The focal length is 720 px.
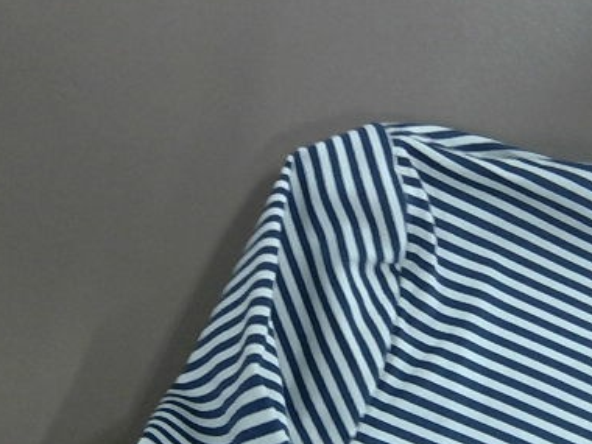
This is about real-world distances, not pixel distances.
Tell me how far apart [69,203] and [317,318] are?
9.0 cm

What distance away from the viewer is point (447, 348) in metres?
0.250

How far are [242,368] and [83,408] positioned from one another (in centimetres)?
5.4

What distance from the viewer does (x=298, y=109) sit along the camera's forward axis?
0.261 metres

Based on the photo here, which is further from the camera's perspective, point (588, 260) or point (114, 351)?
point (588, 260)

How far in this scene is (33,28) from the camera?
24.8cm

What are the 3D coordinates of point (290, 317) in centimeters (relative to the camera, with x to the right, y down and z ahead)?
(-0.2, 3.2, 24.0)

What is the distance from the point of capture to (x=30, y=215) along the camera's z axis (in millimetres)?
236

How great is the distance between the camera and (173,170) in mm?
248

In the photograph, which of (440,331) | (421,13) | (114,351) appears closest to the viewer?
(114,351)

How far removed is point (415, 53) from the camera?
274 mm

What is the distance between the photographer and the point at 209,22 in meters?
0.260

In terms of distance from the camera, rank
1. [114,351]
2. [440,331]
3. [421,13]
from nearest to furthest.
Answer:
1. [114,351]
2. [440,331]
3. [421,13]

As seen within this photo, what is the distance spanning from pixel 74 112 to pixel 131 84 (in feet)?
0.071

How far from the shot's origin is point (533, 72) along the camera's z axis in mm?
283

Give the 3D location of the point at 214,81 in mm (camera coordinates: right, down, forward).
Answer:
(-29, -49, 256)

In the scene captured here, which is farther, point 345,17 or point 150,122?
point 345,17

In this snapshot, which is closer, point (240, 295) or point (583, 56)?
point (240, 295)

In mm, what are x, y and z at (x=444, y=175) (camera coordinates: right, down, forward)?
(53, -17, 260)

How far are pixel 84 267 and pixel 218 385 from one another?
0.060 meters

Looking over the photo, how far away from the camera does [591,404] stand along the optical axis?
0.851 feet

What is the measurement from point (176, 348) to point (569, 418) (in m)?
0.142

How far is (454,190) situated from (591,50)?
0.087 m
